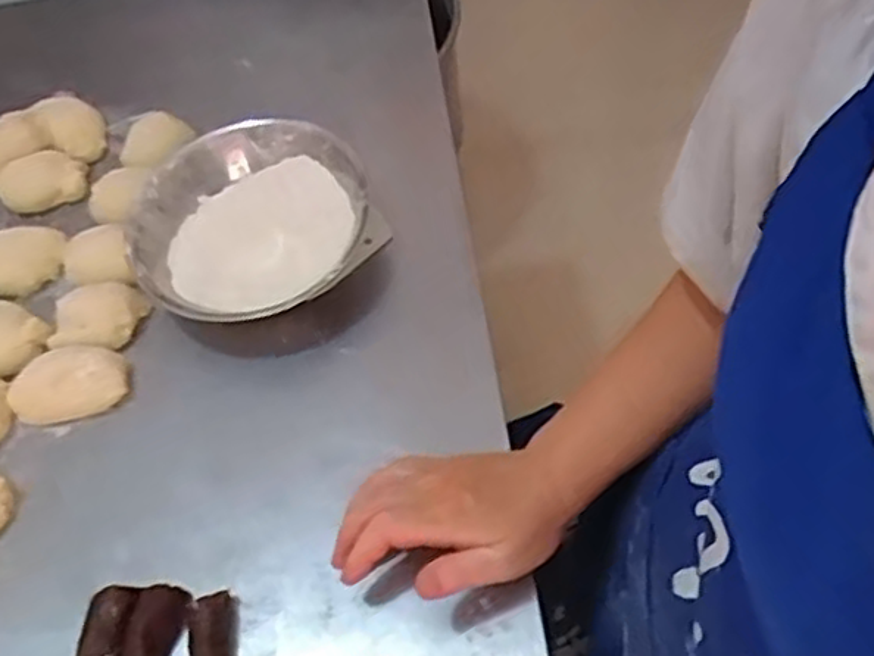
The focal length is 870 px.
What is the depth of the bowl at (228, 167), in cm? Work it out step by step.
Endpoints: (126, 241), (387, 241)
True size ≈ 20.8 cm
Apparent size = 387 - 126 = 261 px
Distance from the camera = focal length * true size / apparent size = 870 * 20.8 / 261 = 69.3 cm
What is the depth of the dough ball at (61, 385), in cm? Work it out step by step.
Endpoints: (7, 396), (129, 372)
True size ≈ 9.2 cm
Apparent size = sqrt((129 - 7)^2 + (396 - 372)^2) = 124 px
Distance from the camera = focal length * true size / apparent size = 870 * 9.2 / 124 = 64.5 cm
